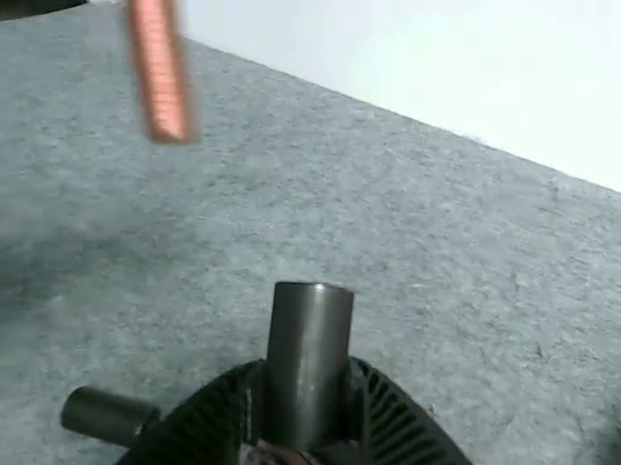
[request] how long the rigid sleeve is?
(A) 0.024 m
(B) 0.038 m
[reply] (B) 0.038 m
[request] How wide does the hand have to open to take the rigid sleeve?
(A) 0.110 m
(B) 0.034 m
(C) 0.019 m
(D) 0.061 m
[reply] (C) 0.019 m
